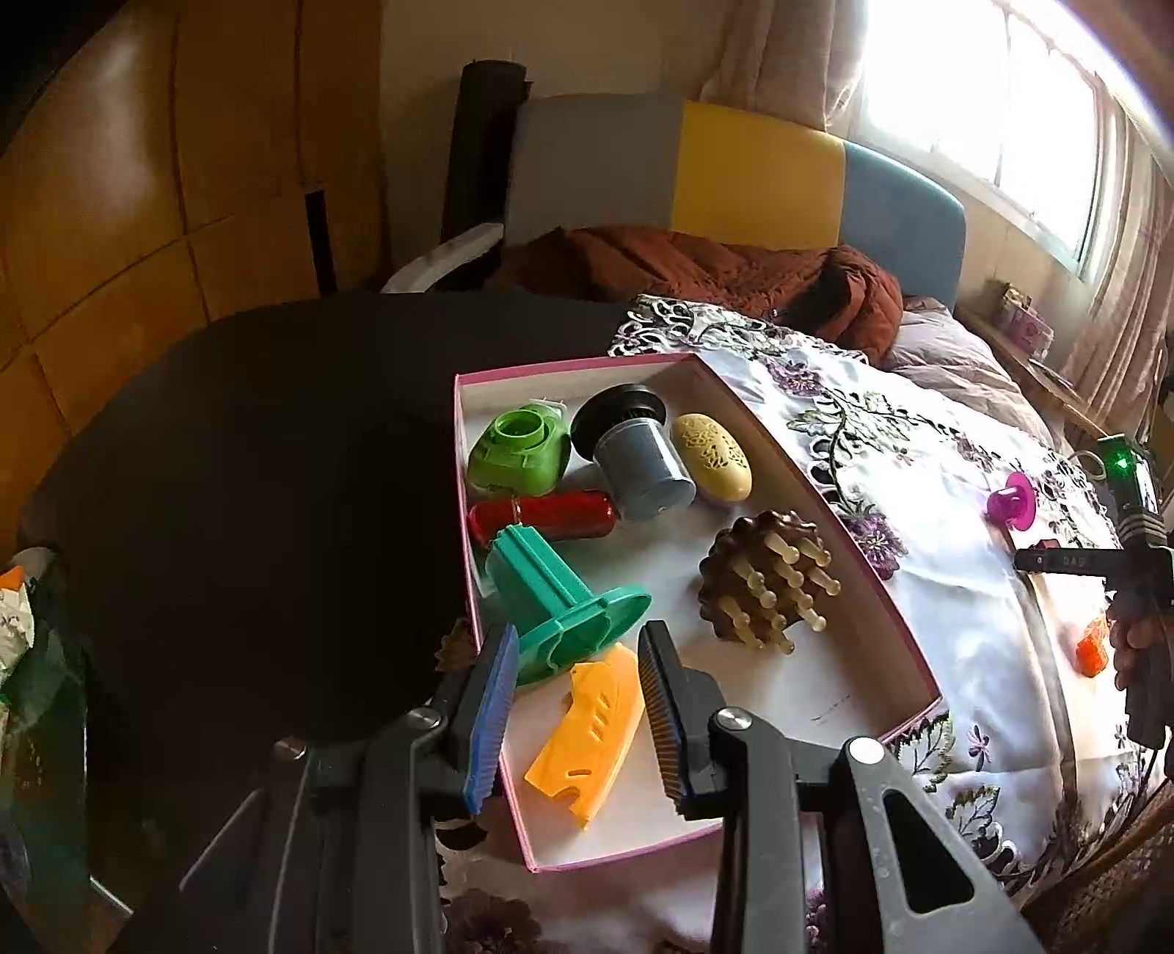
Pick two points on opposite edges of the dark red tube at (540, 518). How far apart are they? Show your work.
Physical size ~ 7.3 cm
Edges: (467, 527), (615, 510)
Apparent size = sqrt((615 - 467)**2 + (527 - 510)**2) = 149 px
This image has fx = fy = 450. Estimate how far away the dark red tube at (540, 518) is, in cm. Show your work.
Depth = focal length * physical size / apparent size = 450 * 7.3 / 149 = 22.0 cm
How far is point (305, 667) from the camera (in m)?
0.180
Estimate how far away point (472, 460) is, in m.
0.238
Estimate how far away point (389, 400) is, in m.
0.334
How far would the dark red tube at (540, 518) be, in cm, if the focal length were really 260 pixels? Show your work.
Depth = focal length * physical size / apparent size = 260 * 7.3 / 149 = 12.7 cm
